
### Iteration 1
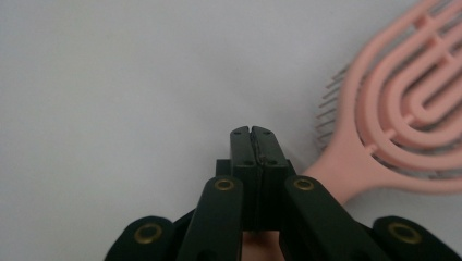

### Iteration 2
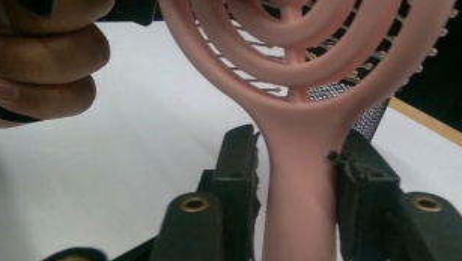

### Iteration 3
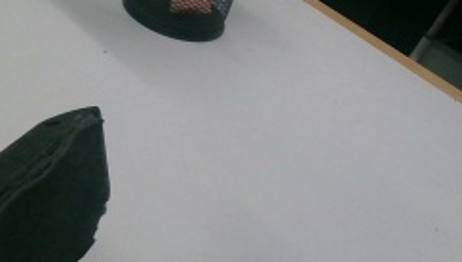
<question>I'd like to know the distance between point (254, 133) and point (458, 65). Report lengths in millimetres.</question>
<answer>~1612mm</answer>
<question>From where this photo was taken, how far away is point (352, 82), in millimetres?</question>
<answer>353mm, roughly.</answer>
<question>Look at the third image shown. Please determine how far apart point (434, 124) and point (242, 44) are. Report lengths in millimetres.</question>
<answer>Somewhere around 180mm.</answer>
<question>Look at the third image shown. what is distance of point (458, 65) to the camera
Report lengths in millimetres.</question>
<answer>Looks like 1565mm.</answer>
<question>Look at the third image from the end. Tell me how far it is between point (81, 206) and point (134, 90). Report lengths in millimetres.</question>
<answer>Around 65mm, point to point.</answer>
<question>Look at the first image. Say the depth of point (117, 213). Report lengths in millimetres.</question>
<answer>Depth: 112mm.</answer>
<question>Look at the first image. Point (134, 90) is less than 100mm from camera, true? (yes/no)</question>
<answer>No.</answer>
